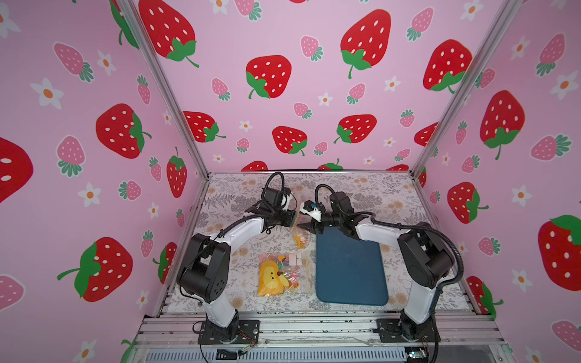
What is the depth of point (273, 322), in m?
0.79
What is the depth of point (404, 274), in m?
0.89
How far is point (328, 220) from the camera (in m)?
0.80
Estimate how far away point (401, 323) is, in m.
0.68
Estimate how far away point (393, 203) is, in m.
1.11
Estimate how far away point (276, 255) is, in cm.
93.8
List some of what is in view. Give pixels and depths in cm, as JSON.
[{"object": "aluminium base rail frame", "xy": [363, 332], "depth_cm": 76.5}]
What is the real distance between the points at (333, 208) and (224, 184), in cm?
67.8
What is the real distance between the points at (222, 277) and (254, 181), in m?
0.78
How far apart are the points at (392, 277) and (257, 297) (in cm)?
53.3
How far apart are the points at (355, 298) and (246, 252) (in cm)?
47.3
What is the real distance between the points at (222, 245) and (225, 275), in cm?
6.7
